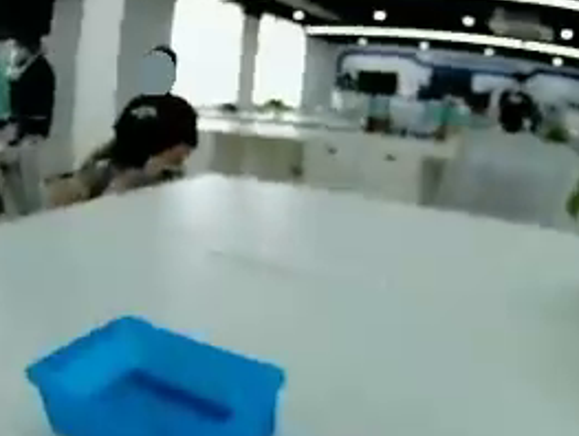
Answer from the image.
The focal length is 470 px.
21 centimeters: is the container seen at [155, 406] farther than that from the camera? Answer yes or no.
yes
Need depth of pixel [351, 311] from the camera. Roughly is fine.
about 52 centimeters
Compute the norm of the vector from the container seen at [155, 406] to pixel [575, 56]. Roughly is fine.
about 478 centimeters
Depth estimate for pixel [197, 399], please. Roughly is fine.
about 36 centimeters
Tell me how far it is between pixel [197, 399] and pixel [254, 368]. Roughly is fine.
about 6 centimeters
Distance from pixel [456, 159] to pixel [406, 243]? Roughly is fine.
about 102 centimeters
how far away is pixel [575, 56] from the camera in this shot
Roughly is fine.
about 374 centimeters
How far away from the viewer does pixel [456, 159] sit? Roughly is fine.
about 165 centimeters
